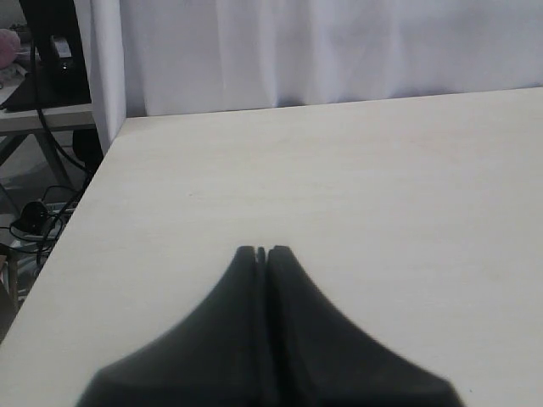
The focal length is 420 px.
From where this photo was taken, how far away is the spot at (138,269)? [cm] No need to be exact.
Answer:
39 cm
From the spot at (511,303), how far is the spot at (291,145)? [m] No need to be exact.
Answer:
0.33 m
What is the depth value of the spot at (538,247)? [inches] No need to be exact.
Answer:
15 in
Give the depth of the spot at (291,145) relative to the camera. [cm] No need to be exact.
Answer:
57 cm
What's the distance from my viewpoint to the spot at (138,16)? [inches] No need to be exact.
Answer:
24 in
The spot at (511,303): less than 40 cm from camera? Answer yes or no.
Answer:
Yes
